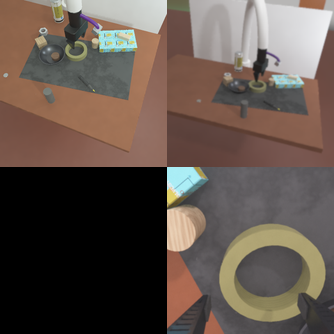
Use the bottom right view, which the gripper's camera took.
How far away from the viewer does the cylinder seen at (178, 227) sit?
12.9 cm
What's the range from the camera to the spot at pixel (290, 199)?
16.2 cm
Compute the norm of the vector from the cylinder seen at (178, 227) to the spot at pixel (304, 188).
11.9 cm
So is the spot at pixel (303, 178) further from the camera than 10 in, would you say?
no
